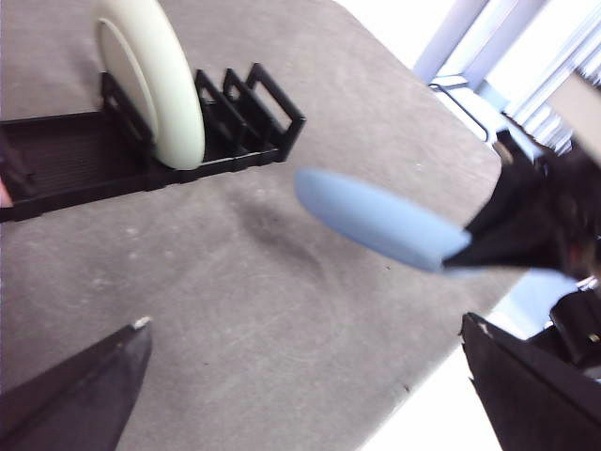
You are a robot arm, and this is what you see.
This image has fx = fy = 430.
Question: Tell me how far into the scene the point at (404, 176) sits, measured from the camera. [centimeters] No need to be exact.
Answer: approximately 73 cm

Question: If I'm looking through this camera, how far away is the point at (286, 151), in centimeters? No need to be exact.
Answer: approximately 60 cm

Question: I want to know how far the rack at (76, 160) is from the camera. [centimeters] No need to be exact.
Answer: approximately 46 cm

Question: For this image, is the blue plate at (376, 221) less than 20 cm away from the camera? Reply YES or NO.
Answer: NO

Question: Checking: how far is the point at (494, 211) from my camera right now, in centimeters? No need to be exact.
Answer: approximately 35 cm

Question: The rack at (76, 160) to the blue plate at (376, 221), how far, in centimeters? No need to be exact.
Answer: approximately 33 cm

